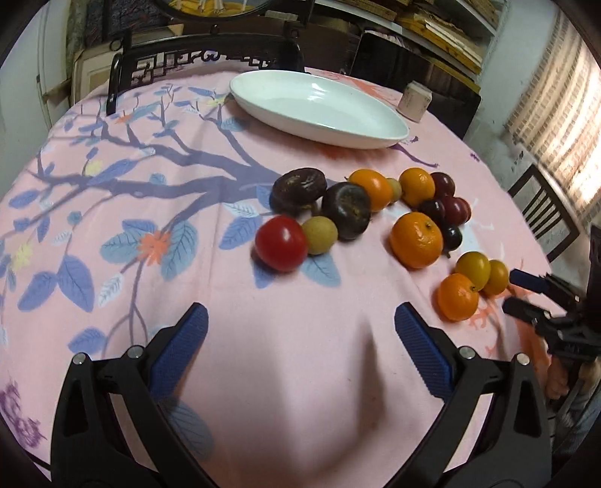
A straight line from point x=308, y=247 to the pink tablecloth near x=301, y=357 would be 6.8 centimeters long.
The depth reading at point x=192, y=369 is 9.5 centimeters.
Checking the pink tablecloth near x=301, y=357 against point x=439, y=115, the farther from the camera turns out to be point x=439, y=115.
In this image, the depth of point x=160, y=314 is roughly 10.7 centimeters.
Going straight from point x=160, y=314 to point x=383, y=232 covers 17.5 centimeters.
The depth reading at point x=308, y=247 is 14.8 centimeters.
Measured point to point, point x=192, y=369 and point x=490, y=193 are 50.2 centimeters apart.
